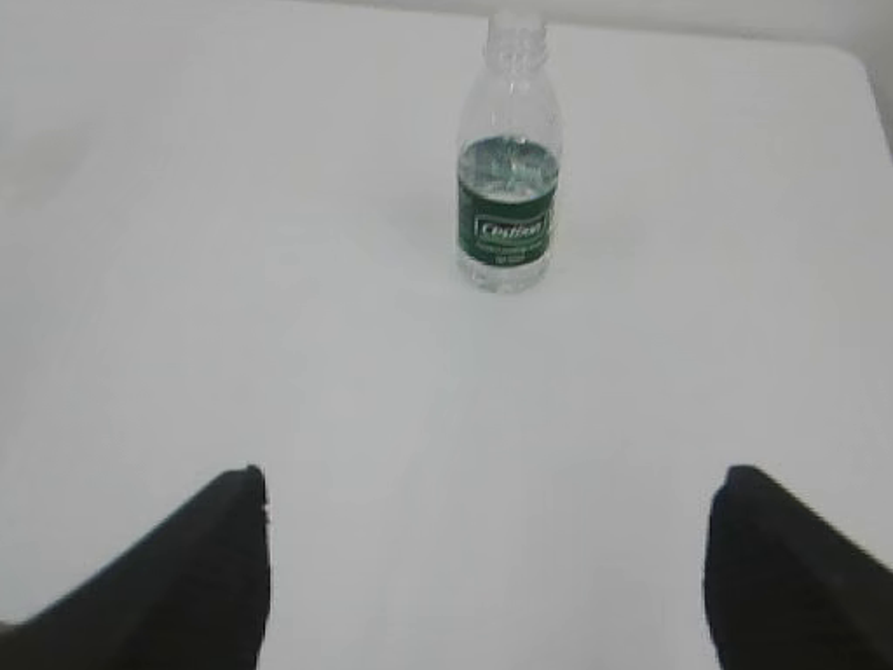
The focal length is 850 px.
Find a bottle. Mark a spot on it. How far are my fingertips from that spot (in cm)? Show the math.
Where the fingertips would meet: pixel (483, 497), depth ≈ 12.1 cm
Bottle: pixel (510, 135), depth ≈ 45.8 cm
Forward = object depth − fingertip depth = 45.8 − 12.1 = 33.7 cm
Right of the fingertips ≈ 1.1 cm
Down from the fingertips ≈ -12.3 cm
Distance = √(forward² + right² + down²) = √(33.7² + 1.1² + (-12.3)²) = 35.9 cm
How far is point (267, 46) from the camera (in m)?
0.709
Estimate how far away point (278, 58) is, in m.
0.698
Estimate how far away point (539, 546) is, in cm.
42.9
